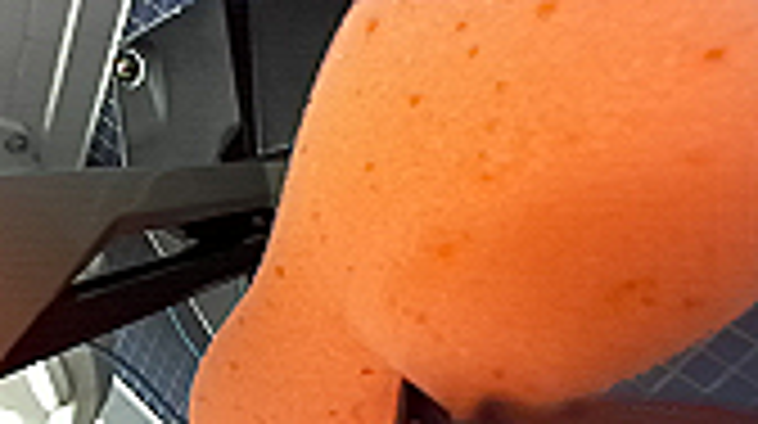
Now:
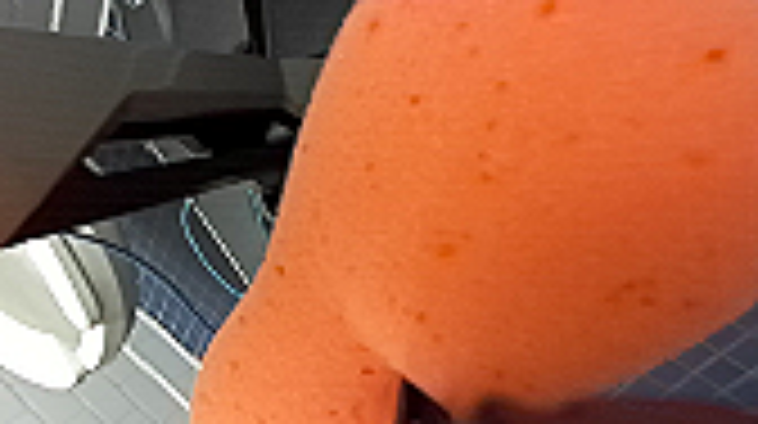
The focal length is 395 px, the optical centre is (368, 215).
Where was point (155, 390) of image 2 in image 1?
out of view
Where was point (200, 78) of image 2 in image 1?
[186, 192]
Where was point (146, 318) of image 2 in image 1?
[124, 388]
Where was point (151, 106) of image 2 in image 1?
[135, 223]
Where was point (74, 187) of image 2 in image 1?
[51, 317]
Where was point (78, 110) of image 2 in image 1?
[63, 242]
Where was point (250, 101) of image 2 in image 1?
[234, 205]
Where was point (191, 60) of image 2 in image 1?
[178, 176]
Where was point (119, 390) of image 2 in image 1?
out of view
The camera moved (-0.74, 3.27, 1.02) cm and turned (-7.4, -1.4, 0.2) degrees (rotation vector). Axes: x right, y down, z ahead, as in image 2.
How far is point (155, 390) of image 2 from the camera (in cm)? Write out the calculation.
Same point in image 1: out of view, so can't triangulate
Depth ≈ 103.5 cm
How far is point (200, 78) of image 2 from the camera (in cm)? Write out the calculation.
Same point in image 1: (186, 192)
Lens distortion: small
Without the rotation = (186, 192) rotated by (7.4, 1.4, -0.2) degrees = (195, 141)
Parallax in y = 141 - 78 = 63 px
Pixels from centre = 141 - 215 = -74 px
Depth = (focal length · move down - pixels from centre · move ahead) / parallax = (395 · 3.27 - (-74) · 1.02) / 63 = (1291.65 - (-75.48)) / 63 = 1367.13 / 63 = 21.7 cm
